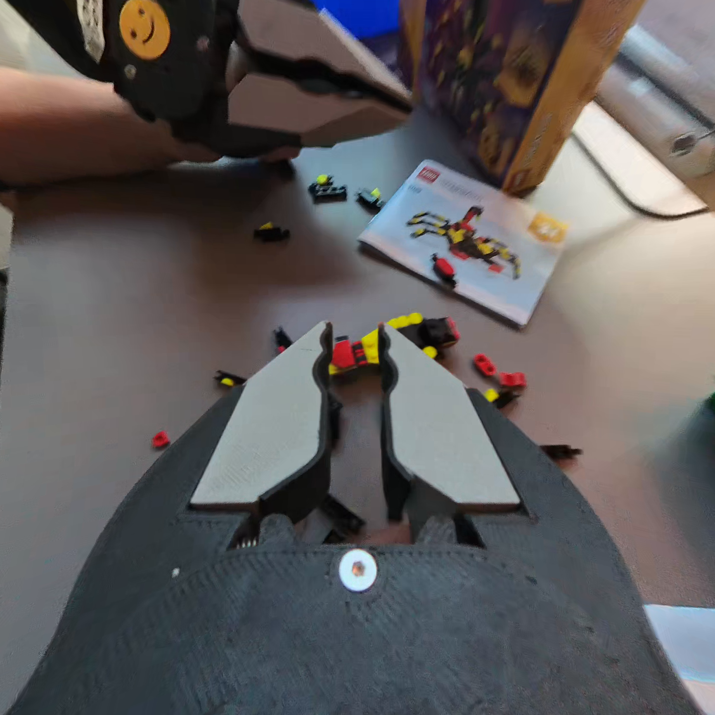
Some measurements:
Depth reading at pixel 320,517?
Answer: 0.173 m.
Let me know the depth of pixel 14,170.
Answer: 0.249 m.
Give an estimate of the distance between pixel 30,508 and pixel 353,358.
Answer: 0.203 m.
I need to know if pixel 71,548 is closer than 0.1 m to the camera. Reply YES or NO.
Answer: NO.
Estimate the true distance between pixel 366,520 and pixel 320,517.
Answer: 0.026 m.
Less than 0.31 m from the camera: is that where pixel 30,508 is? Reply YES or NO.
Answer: YES.
